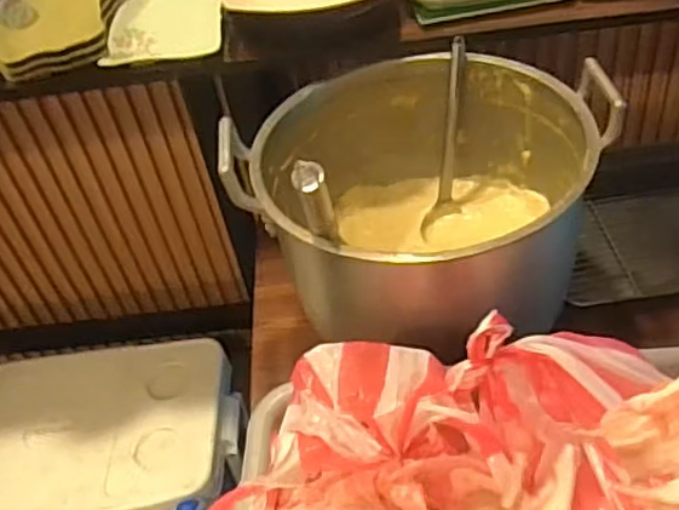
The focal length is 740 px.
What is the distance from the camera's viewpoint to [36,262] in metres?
0.978

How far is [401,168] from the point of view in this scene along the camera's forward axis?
1041mm

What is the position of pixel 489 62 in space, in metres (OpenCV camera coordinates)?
(0.187, -0.239, 0.895)

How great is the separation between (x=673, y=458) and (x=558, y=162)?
23.13 inches

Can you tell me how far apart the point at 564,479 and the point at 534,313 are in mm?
400

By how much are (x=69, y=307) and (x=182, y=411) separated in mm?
408

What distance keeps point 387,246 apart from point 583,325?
273 mm

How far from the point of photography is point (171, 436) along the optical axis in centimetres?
134.3

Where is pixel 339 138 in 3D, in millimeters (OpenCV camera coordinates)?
(2, -162, 1021)

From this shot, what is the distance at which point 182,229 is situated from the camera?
988 mm

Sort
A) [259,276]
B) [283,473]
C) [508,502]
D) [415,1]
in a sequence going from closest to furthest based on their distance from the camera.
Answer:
[508,502], [283,473], [415,1], [259,276]

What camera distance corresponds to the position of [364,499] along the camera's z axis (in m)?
0.574

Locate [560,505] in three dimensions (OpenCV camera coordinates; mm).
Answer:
(134, 150, 437)

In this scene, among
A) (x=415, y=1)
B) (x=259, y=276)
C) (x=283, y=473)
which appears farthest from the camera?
(x=259, y=276)

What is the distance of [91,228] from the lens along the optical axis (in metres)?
0.961

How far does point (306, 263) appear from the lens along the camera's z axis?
0.816m

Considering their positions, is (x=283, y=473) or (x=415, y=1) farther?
(x=415, y=1)

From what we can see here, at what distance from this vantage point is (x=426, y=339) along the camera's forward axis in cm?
77.8

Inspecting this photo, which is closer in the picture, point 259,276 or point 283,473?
point 283,473

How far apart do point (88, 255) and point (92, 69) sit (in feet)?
0.767

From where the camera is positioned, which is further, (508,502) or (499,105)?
(499,105)

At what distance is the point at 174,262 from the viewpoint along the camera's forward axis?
1006 millimetres

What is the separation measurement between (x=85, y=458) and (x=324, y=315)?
0.668 metres
